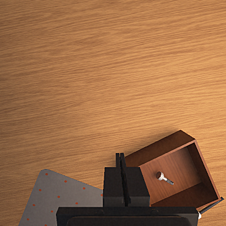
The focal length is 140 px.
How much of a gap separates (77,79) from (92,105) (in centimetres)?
5.0

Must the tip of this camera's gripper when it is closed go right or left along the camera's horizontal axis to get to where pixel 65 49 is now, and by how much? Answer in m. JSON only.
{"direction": "left", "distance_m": 0.083}

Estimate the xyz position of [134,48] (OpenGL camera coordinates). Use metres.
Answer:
(0.034, 0.102, -0.216)

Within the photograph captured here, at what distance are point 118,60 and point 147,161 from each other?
6.49 inches

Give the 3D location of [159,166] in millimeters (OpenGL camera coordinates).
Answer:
(86, -101, -258)

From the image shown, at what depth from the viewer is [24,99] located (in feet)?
0.738

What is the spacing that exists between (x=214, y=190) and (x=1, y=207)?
1.305 ft

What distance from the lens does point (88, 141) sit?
24.5 centimetres

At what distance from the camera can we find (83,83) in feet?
0.733

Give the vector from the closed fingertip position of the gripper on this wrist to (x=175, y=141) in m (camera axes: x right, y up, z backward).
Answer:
(0.093, 0.010, -0.065)

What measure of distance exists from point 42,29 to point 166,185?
13.67 inches

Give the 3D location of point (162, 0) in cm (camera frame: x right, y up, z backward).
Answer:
(7.2, 16.7, -20.3)

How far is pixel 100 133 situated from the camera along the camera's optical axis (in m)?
0.243

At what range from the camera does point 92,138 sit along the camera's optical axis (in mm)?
244

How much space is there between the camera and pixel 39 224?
278mm

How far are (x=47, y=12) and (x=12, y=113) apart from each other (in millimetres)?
170

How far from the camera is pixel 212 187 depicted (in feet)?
0.753

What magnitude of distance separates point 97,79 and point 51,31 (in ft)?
0.325

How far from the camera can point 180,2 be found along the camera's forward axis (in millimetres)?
205

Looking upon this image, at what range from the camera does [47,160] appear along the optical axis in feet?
0.820
